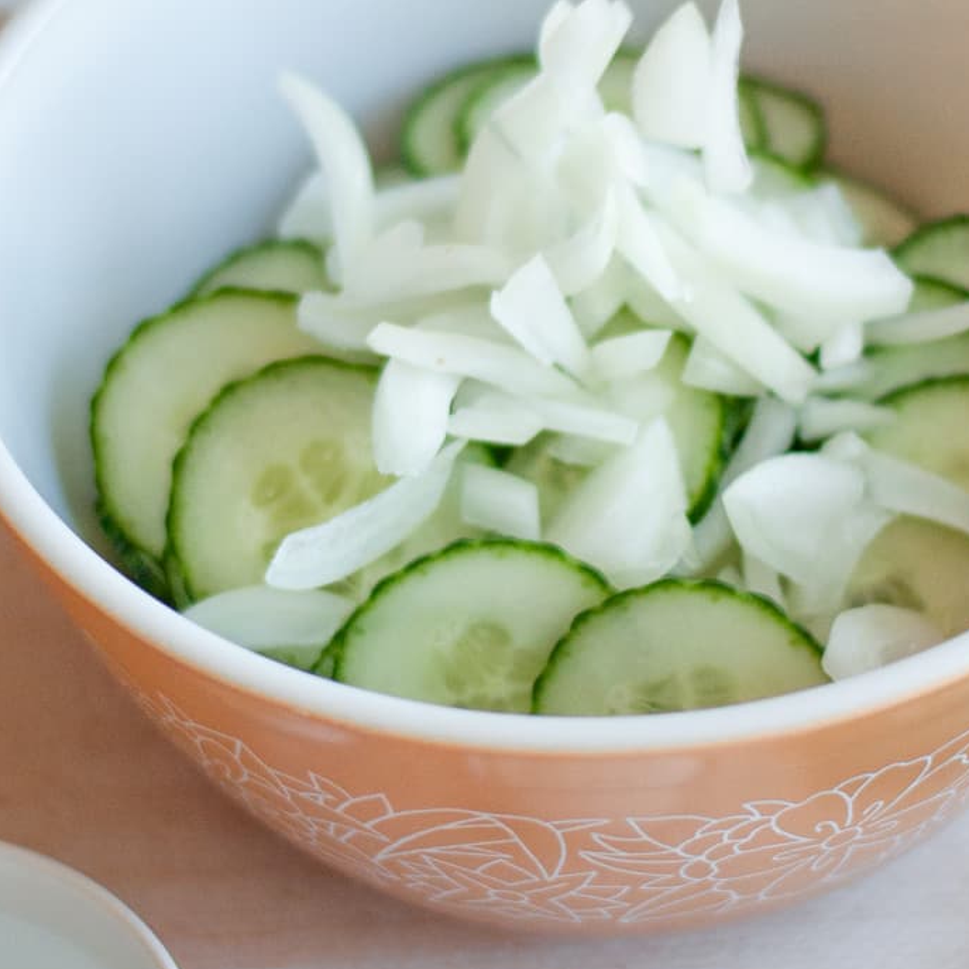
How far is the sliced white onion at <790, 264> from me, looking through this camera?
0.492 meters

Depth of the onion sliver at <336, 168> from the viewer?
0.508 meters

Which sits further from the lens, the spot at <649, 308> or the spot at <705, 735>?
the spot at <649, 308>

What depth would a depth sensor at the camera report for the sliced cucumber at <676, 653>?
0.448 meters

